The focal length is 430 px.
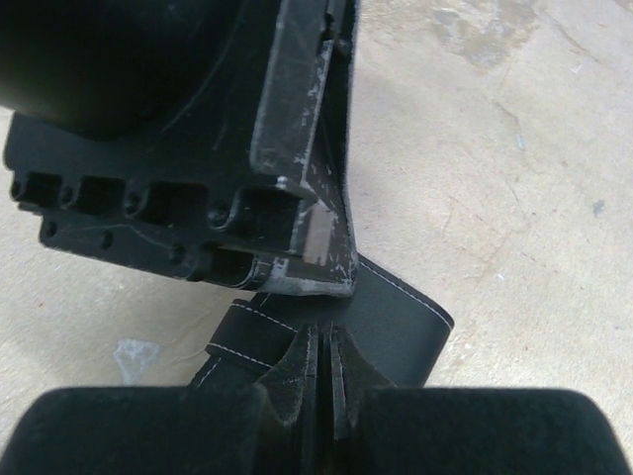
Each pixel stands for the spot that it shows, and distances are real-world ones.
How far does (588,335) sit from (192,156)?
0.20 metres

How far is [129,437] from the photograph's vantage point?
3.2 cm

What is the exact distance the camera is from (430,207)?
0.21m

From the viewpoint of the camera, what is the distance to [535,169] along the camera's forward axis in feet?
0.74

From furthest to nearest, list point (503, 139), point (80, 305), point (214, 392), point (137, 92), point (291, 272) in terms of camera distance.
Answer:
point (503, 139)
point (80, 305)
point (291, 272)
point (137, 92)
point (214, 392)

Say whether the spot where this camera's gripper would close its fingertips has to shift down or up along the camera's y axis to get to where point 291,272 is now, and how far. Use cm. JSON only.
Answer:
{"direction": "up", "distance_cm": 3.0}

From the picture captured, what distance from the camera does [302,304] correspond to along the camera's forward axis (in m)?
0.17

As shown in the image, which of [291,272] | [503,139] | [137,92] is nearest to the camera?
[137,92]

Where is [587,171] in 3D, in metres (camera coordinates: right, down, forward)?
(0.149, -0.036, 0.229)

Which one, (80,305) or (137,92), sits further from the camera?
(80,305)

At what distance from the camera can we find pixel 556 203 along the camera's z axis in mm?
219

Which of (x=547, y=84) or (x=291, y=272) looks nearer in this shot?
(x=291, y=272)

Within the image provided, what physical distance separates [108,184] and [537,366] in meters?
0.19

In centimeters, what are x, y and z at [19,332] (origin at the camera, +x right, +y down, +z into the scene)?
(-11.6, 3.7, 16.9)

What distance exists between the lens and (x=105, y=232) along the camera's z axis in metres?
0.09

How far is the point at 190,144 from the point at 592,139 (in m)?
0.25

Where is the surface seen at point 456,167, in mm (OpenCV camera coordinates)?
(72, -36, 219)

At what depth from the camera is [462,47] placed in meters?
0.25

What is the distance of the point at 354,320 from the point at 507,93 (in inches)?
6.53

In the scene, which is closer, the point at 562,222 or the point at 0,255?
the point at 0,255

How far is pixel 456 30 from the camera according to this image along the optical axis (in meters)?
0.25

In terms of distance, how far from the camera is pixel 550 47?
258 mm

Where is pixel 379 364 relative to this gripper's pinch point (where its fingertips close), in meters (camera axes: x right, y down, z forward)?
(0.022, 0.011, 0.018)

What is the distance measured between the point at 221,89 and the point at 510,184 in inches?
7.52

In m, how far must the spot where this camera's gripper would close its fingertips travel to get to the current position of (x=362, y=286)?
0.03

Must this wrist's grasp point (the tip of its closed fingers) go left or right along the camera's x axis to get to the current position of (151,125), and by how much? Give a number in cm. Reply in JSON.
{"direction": "left", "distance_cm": 3.1}

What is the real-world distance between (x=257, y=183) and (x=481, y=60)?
23.1cm
